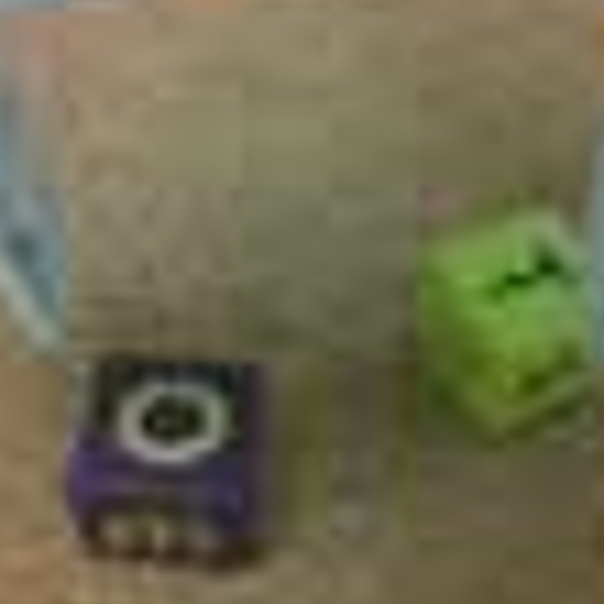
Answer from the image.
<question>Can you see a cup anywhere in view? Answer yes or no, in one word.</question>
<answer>No</answer>
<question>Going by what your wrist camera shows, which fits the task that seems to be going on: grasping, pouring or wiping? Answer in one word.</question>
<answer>Grasping</answer>
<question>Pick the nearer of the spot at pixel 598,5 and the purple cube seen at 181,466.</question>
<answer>the purple cube seen at 181,466</answer>
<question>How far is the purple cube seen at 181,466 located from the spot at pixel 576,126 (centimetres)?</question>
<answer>around 17.1 cm</answer>
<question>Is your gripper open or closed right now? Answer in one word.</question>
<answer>Open</answer>
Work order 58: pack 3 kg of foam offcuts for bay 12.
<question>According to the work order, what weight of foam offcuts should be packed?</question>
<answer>The work order calls for 3 kg of foam offcuts.</answer>
